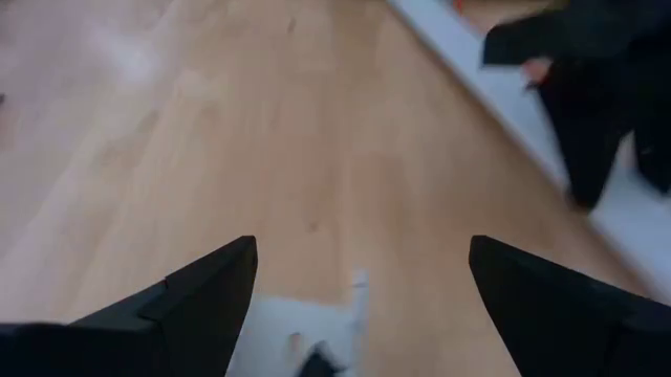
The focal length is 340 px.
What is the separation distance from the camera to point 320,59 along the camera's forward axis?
0.306 metres

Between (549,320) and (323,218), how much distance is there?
0.136 meters

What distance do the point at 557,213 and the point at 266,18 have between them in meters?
0.314

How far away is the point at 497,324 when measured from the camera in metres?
0.093

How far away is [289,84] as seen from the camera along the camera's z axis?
0.278 metres

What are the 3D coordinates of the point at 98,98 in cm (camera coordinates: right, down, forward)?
(-17.8, -6.9, 24.9)

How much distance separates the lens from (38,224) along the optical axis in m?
0.181

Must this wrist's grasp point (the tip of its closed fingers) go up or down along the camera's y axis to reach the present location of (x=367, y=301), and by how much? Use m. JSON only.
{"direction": "down", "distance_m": 0.035}

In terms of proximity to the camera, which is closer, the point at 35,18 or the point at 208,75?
the point at 208,75

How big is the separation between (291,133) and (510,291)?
18.5 centimetres

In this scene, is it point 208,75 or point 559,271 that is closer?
point 559,271

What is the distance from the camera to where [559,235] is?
7.92 inches

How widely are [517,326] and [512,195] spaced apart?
15.4 centimetres

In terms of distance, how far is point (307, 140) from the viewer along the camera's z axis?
238 mm

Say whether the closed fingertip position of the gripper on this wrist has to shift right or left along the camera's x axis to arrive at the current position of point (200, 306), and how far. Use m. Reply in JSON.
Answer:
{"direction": "left", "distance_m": 0.039}

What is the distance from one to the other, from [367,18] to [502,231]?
27.5cm

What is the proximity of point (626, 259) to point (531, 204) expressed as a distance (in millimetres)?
57

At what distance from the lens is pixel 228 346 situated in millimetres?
85

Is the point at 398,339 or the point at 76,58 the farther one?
the point at 76,58

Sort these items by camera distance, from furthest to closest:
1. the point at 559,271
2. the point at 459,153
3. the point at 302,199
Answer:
the point at 459,153 > the point at 302,199 > the point at 559,271

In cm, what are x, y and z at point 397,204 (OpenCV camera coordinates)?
(3.7, 0.8, 20.8)

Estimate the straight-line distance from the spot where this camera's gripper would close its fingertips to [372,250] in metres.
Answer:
0.078

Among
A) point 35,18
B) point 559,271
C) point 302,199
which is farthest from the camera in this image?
point 35,18

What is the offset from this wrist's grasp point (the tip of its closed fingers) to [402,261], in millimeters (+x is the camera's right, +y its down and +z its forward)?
(24, 18, 73)

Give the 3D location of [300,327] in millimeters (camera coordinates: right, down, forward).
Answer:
(-17, 62, 156)

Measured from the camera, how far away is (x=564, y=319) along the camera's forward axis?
70 millimetres

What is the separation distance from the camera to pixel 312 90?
0.276m
